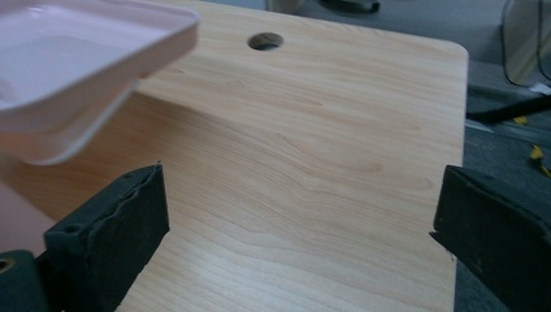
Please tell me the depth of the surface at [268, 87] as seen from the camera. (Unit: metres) 0.322 metres.
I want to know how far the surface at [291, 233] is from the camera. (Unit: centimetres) 20.9 centimetres.
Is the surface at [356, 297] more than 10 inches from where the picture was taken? No.
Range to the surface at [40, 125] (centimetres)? 13.7 centimetres.
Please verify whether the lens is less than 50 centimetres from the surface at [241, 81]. Yes.
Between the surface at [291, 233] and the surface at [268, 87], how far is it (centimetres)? 17.7 centimetres.
